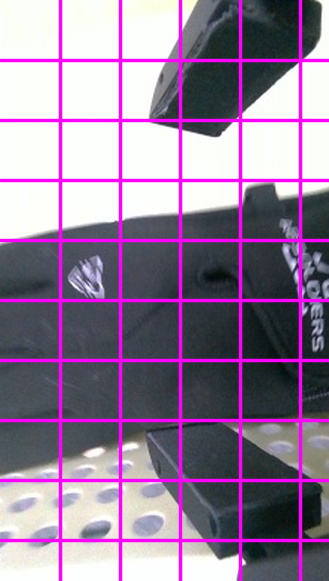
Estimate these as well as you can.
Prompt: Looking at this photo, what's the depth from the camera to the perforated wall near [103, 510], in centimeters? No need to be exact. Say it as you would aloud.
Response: ten centimetres

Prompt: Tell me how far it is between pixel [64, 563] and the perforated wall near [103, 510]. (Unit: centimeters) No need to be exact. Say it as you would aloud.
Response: two centimetres

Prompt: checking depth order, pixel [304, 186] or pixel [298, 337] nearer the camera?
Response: pixel [298, 337]

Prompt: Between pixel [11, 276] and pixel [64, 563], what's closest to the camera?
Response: pixel [64, 563]

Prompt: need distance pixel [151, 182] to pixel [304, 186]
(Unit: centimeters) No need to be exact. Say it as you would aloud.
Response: seven centimetres

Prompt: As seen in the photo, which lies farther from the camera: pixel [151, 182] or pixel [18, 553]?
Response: pixel [151, 182]

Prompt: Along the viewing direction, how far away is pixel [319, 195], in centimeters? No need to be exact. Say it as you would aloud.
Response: thirteen centimetres

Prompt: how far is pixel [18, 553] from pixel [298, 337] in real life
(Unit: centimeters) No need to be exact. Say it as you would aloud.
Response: eleven centimetres

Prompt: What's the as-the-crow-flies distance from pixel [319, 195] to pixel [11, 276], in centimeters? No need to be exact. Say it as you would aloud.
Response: thirteen centimetres

